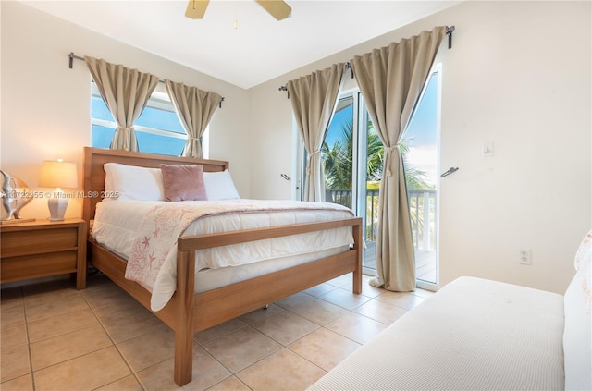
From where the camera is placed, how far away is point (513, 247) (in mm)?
2039

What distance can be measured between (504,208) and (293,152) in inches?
92.4

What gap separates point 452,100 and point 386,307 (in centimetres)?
181

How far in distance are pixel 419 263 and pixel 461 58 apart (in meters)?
1.91

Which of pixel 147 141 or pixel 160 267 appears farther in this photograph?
pixel 147 141

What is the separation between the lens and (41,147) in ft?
8.12

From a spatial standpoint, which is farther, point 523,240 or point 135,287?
point 523,240

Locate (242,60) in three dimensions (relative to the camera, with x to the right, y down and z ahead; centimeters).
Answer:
(-65, -165, 335)

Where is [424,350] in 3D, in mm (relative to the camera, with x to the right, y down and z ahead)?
(357, 433, 764)

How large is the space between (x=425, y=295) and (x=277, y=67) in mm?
3071

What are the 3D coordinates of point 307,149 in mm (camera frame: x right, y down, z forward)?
(139, -554, 3285)

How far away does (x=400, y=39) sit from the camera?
2.61 meters

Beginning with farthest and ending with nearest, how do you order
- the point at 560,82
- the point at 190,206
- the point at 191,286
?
the point at 560,82
the point at 190,206
the point at 191,286

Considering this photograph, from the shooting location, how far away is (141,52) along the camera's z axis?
3.10 metres

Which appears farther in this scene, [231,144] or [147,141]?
[231,144]

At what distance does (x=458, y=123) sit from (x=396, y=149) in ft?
1.72

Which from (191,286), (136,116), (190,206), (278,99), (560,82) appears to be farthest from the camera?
(278,99)

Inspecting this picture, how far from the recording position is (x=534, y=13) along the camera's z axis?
1972 mm

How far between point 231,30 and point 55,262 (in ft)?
8.60

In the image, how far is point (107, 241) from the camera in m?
2.11

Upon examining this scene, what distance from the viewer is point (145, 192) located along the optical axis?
262 centimetres

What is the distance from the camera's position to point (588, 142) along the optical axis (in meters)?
1.77

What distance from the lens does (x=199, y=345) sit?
5.08ft
